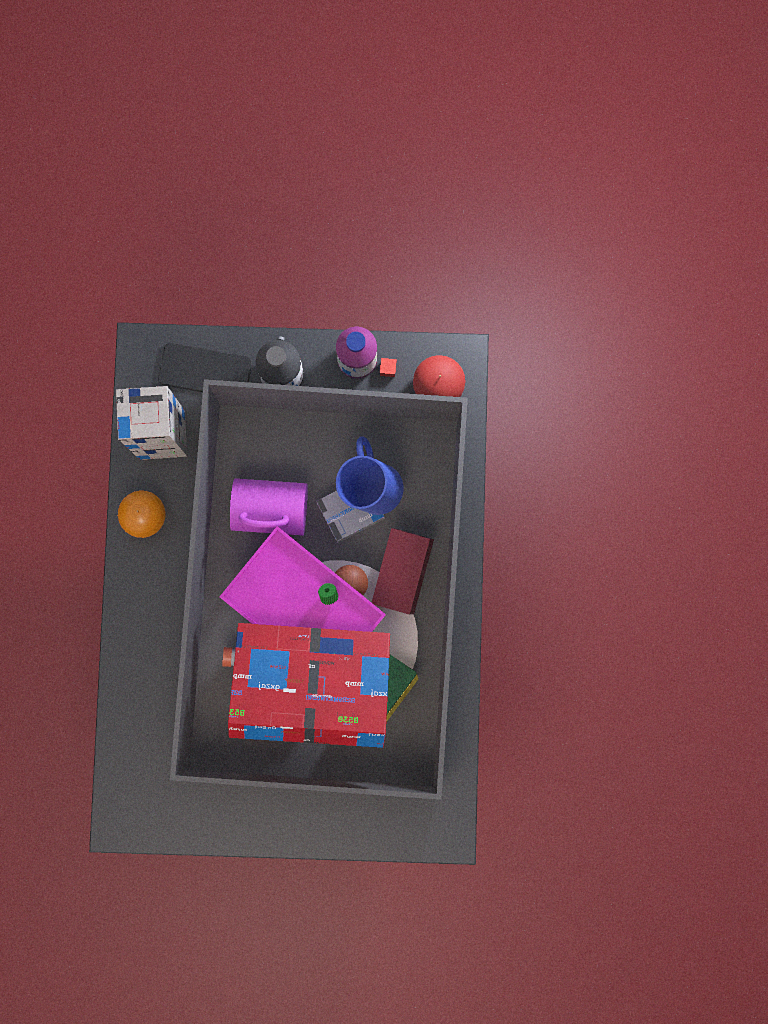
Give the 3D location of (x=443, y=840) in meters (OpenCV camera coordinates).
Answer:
(0.093, 0.516, 2.420)

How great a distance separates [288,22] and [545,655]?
1.424 meters

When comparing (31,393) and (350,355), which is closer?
(350,355)

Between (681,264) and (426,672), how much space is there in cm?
119.0

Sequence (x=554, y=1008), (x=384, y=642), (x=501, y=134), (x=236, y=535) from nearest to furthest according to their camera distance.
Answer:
(x=384, y=642) < (x=236, y=535) < (x=554, y=1008) < (x=501, y=134)

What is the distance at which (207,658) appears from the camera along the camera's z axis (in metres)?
2.449

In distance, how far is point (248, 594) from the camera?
7.714ft

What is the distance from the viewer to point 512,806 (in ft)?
10.011

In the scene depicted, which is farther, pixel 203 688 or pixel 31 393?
pixel 31 393

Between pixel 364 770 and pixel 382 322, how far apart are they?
1082 millimetres

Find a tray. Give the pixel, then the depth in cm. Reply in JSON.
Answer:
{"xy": [294, 590], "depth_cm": 235.0}

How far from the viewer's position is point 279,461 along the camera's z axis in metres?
2.485

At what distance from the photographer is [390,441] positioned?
248.9cm

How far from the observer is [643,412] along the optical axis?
314.1cm

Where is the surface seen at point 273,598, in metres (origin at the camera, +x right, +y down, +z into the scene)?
(-0.169, 0.132, 2.350)

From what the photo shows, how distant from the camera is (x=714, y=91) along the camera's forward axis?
3.219 m

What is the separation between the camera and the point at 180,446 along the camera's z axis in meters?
2.405

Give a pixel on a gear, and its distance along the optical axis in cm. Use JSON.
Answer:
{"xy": [328, 594], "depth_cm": 231.9}

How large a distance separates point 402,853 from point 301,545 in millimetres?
511
